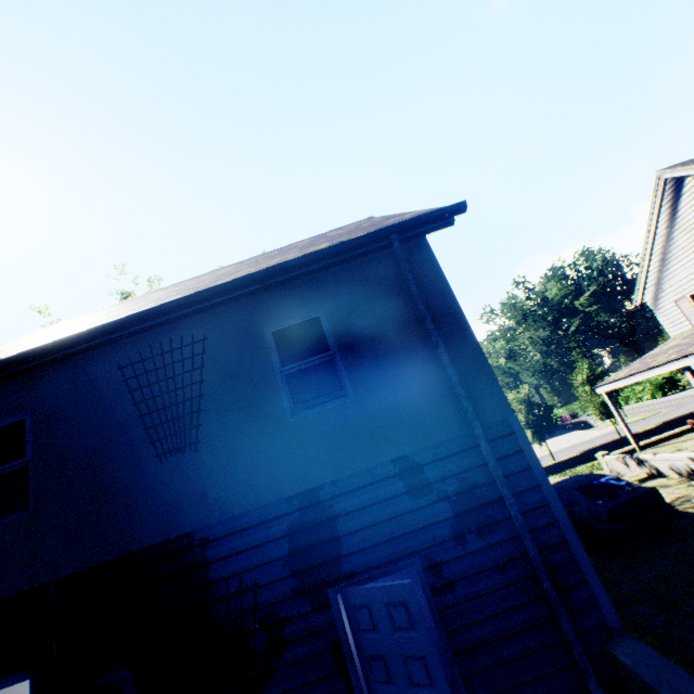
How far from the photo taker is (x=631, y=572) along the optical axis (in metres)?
7.85

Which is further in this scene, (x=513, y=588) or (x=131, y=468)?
(x=131, y=468)

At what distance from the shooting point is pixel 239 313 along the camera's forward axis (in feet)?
19.2

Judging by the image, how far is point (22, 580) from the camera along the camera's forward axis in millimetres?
4844

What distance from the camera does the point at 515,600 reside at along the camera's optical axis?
4.27m

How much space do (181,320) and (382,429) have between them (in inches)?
151

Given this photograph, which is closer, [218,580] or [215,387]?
[218,580]

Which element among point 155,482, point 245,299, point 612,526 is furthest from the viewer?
point 612,526

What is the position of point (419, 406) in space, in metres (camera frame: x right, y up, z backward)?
(1.06, -0.87, -5.11)

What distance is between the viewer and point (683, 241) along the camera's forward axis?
16266 millimetres

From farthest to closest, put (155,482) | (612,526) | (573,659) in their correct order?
(612,526) > (155,482) > (573,659)

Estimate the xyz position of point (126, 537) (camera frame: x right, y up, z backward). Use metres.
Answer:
(-3.12, -2.69, -4.90)

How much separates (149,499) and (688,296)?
2331 cm

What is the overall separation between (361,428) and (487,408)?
1.84m

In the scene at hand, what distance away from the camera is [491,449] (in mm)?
4832

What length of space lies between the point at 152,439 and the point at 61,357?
2.23 m

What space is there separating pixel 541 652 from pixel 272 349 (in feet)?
17.0

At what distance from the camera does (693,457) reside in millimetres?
11969

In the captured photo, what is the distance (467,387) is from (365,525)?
2.41m

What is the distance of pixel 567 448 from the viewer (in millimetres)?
37031

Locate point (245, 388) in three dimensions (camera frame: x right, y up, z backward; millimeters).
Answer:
(-1586, -653, -5430)

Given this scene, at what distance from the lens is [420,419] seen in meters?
5.05

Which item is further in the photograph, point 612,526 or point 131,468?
point 612,526
